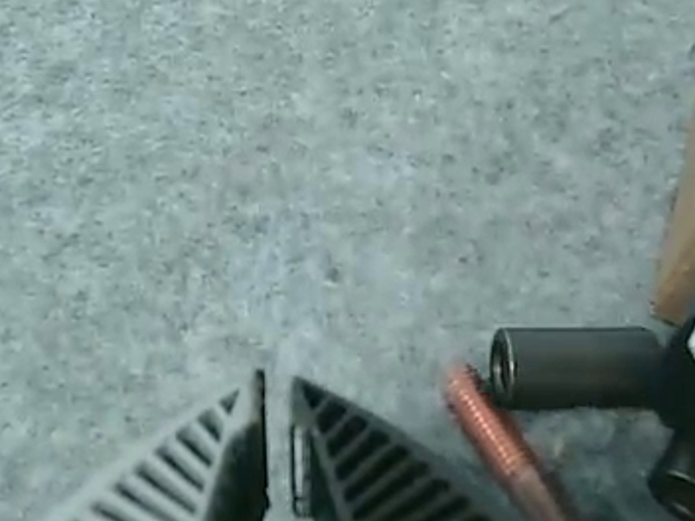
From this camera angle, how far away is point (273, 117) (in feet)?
0.783

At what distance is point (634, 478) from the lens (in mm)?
186

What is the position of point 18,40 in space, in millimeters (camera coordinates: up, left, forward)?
(62, 92, 253)

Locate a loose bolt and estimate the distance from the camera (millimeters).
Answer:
(514,458), 177 millimeters

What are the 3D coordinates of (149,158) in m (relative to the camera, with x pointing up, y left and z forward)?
(0.026, 0.051, 0.231)

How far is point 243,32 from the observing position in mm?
255

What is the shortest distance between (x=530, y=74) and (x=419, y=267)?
72mm

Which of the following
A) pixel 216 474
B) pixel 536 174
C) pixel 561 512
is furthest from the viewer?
pixel 536 174

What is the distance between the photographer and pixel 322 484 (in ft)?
0.359

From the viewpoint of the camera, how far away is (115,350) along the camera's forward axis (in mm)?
201

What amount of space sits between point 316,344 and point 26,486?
67 mm

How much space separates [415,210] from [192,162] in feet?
0.193

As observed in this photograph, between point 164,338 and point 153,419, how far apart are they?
0.020m

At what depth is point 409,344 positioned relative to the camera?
0.204 metres

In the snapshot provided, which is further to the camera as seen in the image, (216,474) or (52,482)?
(52,482)

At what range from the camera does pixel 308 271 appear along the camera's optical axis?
0.214 meters

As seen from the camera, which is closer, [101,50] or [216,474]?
[216,474]

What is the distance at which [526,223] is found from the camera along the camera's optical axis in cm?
22.1
